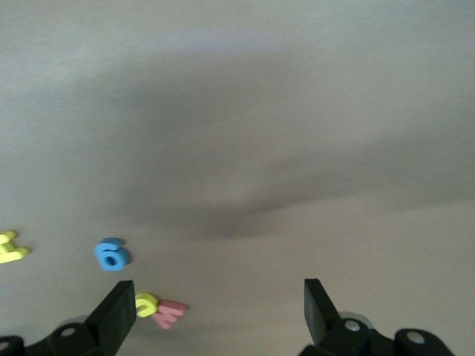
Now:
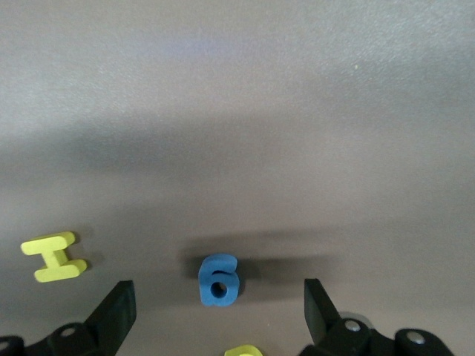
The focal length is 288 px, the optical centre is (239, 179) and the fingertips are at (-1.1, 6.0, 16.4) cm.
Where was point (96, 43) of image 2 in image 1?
out of view
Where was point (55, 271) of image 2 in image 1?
[5, 255]
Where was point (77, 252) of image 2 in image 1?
[19, 243]
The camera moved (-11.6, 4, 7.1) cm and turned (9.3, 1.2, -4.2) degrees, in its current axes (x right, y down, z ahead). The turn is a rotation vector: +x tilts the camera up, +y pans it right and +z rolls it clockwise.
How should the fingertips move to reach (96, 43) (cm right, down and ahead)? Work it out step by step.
In image 1: out of view, so can't triangulate
Estimated depth ≈ 14.6 cm
Right of the camera = (x - centre x) × depth / focal length = (96 - 239) × 14.6 / 288 = -7.2 cm
Down from the camera = (y - centre y) × depth / focal length = (43 - 179) × 14.6 / 288 = -6.9 cm
Offset = (right, down, depth) - fingertips = (-7.2, -6.9, 14.6) - (-1.1, 6.0, 16.4) = (-6.1, -12.9, -1.8) cm
Between the fingers? no
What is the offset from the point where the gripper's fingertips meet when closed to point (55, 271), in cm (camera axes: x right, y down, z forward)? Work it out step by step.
In image 1: (5, 255)
Lens distortion: small
Without the rotation = (5, 255) rotated by (-9.3, -1.2, 4.2) degrees = (-25, 290)
Shift in x = -25 - 55 = -80 px
Pixels from centre = -25 - 239 = -264 px
Depth = (focal length × move right - pixels from centre × move ahead) / shift = (288 × (-11.6) - (-264) × 7.1) / (-80) = (-3340.8 - (-1874.4)) / (-80) = -1466.4 / (-80) = 18.3 cm
Right of the camera ≈ -11.8 cm
Down from the camera ≈ 6.0 cm
Offset = (right, down, depth) - fingertips = (-11.8, 6.0, 18.3) - (-1.1, 6.0, 16.4) = (-10.7, 0.0, 1.9) cm
Between the fingers? no
